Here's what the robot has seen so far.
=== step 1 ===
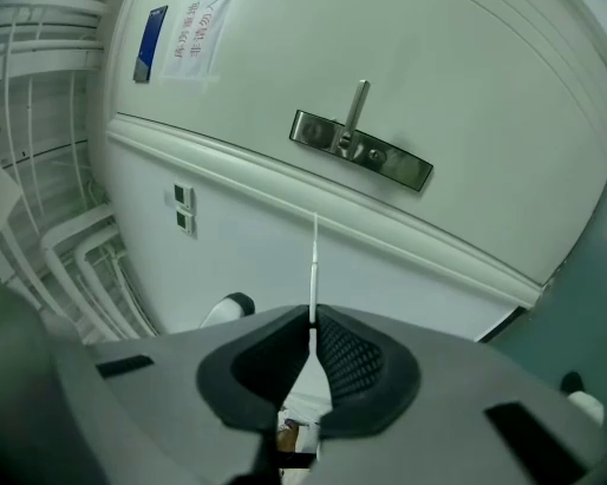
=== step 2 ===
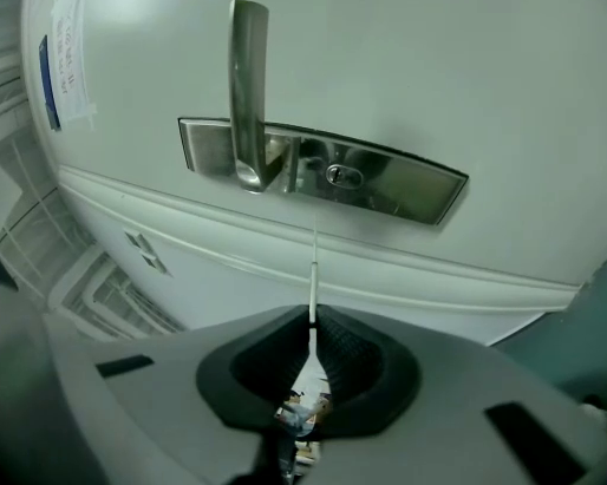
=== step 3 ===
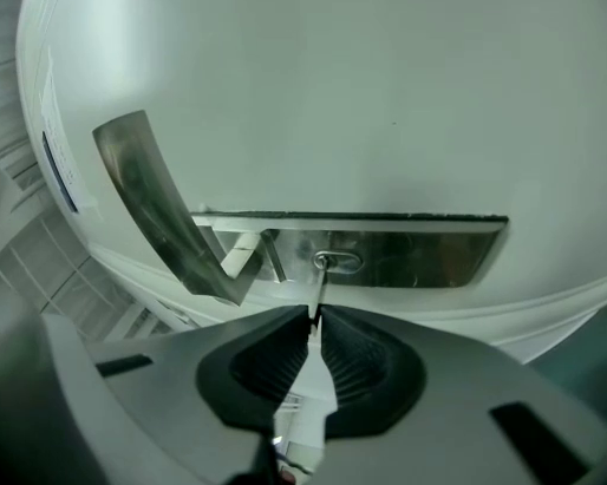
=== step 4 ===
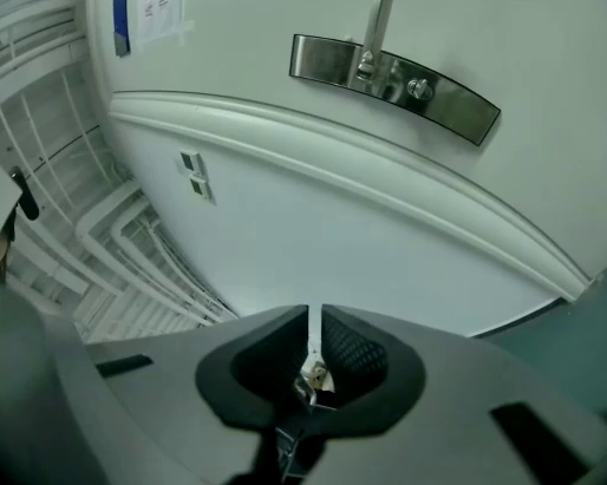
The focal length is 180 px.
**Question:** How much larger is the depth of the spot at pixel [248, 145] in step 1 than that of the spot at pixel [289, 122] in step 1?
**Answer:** ~2.1 in

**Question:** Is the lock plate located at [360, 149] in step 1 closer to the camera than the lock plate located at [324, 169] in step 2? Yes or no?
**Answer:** no

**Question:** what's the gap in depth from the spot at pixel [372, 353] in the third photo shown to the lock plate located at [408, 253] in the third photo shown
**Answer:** ~1.8 in

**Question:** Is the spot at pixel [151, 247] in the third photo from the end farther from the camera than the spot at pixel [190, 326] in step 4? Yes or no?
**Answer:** no

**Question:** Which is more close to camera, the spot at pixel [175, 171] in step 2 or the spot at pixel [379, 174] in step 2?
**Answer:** the spot at pixel [379, 174] in step 2

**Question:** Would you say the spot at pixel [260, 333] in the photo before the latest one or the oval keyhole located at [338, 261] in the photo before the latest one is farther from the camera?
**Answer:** the oval keyhole located at [338, 261] in the photo before the latest one

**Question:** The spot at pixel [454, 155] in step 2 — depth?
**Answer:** ~4.6 in

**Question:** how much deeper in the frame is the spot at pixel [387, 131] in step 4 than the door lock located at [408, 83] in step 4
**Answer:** ~2.9 in

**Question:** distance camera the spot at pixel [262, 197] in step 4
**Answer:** ~18.9 in

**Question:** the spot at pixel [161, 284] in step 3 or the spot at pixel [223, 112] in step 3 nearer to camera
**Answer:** the spot at pixel [223, 112] in step 3

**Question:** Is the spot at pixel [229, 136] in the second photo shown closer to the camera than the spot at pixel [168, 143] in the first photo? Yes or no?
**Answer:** yes

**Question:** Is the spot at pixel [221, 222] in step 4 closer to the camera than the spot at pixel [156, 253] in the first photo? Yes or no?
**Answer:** yes

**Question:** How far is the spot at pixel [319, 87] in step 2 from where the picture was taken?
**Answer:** ~4.3 in

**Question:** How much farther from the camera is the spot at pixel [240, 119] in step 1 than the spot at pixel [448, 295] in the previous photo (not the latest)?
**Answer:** 8.5 in

